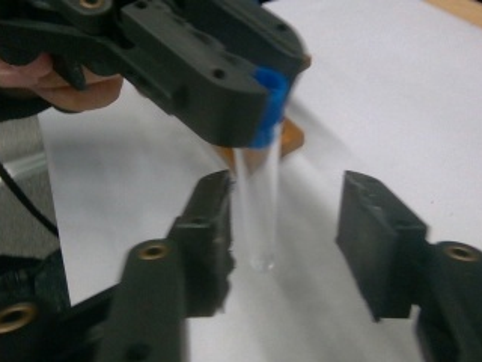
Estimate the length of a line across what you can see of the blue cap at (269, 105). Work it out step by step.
True size ≈ 2.0 cm
Opposite edges: (266, 146), (272, 71)
Size in pixels = sqrt((272 - 266)^2 + (146 - 71)^2) = 75 px
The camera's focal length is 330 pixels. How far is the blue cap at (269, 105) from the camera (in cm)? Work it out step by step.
Distance = focal length * true size / size in pixels = 330 * 2.0 / 75 = 8.8 cm
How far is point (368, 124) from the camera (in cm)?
30.1
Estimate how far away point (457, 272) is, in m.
0.061
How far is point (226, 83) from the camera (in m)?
0.075
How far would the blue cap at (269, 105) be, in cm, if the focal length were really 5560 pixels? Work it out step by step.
Distance = focal length * true size / size in pixels = 5560 * 2.0 / 75 = 148.3 cm
